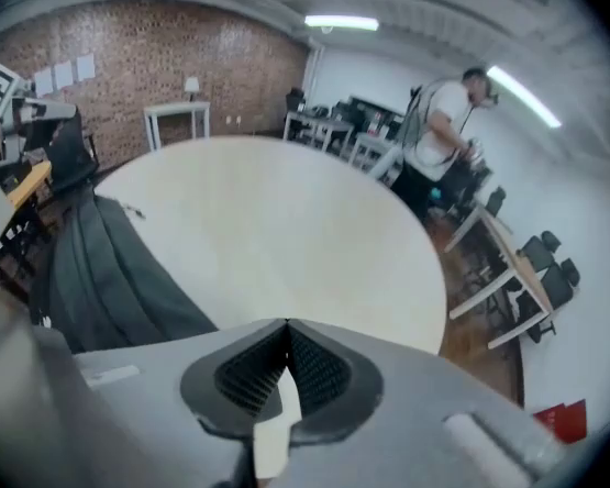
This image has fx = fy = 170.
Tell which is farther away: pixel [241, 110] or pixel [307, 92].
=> pixel [307, 92]
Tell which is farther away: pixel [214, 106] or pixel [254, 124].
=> pixel [254, 124]
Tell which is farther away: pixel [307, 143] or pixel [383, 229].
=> pixel [307, 143]
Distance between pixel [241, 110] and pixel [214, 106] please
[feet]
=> 2.1 ft
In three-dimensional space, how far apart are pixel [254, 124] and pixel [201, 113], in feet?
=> 4.4 ft
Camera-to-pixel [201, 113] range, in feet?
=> 6.8 ft
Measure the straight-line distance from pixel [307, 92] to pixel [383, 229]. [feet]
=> 16.5 ft
